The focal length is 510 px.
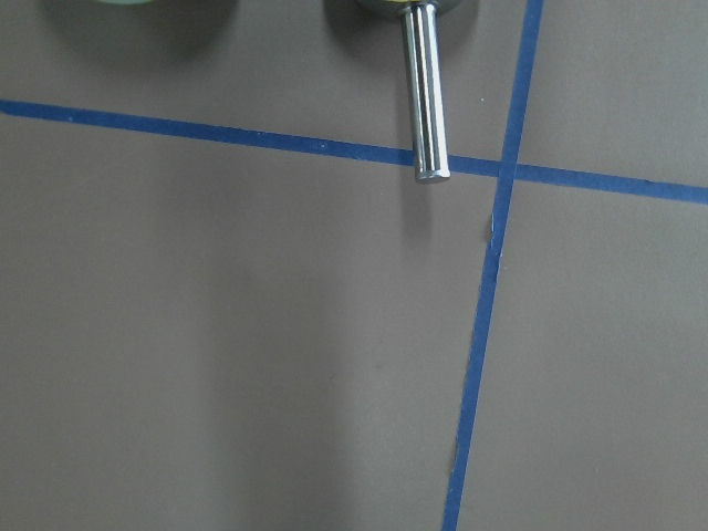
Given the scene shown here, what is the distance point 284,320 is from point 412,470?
0.13 m

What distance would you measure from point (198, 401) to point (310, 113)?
0.21 metres

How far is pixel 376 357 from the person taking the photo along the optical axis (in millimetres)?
340

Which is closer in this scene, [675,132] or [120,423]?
[675,132]

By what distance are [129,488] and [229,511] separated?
73mm

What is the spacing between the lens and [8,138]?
1.127 feet

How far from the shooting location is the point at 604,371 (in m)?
0.33

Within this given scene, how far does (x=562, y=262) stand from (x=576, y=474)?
141 mm

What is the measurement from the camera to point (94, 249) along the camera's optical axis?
346 millimetres

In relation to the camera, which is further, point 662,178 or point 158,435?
point 158,435

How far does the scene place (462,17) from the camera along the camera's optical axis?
1.044ft

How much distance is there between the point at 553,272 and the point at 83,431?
338 mm

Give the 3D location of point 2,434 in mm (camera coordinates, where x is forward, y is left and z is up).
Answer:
(362, 251, -121)

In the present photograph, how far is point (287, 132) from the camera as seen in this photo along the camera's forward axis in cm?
33.1

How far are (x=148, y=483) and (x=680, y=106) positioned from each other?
0.43 meters

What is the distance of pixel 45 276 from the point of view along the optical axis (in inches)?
13.78

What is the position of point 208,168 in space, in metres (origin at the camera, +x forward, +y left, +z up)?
(0.337, 0.097, 0.063)

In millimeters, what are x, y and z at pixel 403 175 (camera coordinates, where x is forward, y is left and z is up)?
(329, -31, 57)

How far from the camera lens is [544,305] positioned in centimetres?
33.0

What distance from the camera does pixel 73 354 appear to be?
354 mm

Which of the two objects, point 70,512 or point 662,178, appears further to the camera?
point 70,512
